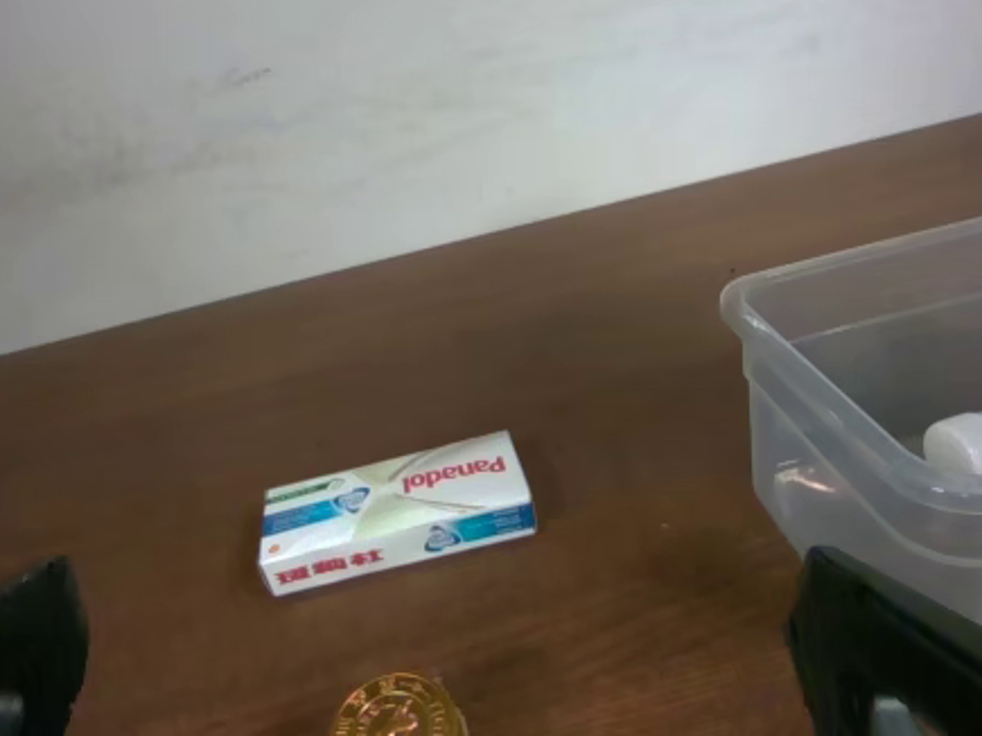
> If the photo is trimmed a little at a time from the bottom, which of the small gold-capped jar at pixel x=409, y=703 or the white cap at pixel x=971, y=441 gets cut off first?
The small gold-capped jar.
> A point one quarter of the way from the white cap at pixel x=971, y=441 toward the small gold-capped jar at pixel x=409, y=703 lies on which side of the white cap at pixel x=971, y=441, right or left?
Left.
> If this image were split down the middle into two tiles, which tile would hold the white cap at pixel x=971, y=441, right or left?
Right.
